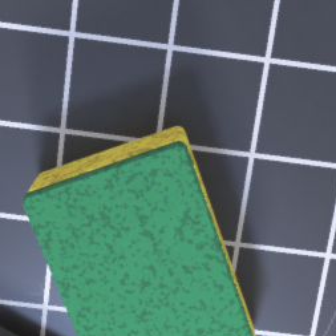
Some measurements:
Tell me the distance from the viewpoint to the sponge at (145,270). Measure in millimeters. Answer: Around 277mm.
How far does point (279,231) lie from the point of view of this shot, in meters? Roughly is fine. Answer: Depth: 0.31m.
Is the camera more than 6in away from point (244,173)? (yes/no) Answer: yes
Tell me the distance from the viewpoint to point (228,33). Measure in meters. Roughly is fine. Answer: Its depth is about 0.29m.
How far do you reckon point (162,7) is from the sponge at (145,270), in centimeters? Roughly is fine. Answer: Estimated: 10cm.
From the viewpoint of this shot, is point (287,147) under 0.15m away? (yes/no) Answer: no
